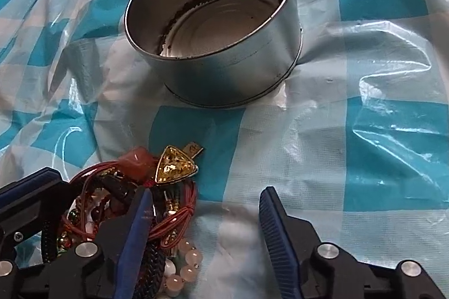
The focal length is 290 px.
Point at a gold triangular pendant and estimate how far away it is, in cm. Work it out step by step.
Position in the image: (174, 166)
Edges: (157, 162), (192, 176)
Size in the image = √((192 − 157)² + (176 − 162)²) = 38 px
True size ≈ 1.9 cm
Depth = focal length × true size / size in the image = 290 × 1.9 / 38 = 14.5 cm
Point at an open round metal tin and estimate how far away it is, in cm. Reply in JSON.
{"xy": [214, 39], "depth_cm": 19.3}
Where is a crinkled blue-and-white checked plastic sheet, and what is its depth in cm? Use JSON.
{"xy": [418, 120], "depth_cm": 11.3}
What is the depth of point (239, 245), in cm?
11.9
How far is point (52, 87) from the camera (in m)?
0.255
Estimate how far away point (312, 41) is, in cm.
16.1
